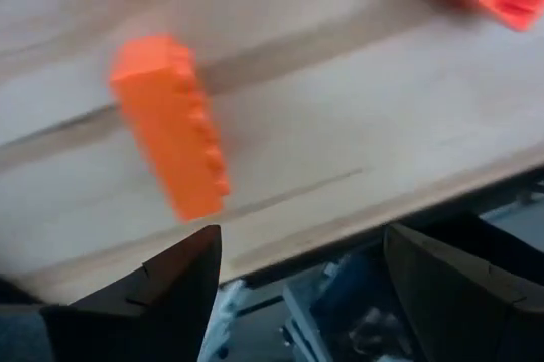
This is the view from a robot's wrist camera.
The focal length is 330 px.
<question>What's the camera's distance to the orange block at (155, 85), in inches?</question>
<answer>Its depth is about 3.7 inches.</answer>
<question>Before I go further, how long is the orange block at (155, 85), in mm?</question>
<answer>I'd put the orange block at (155, 85) at 68 millimeters.</answer>
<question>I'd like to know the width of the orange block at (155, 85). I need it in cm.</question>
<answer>Just about 2.4 centimeters.</answer>
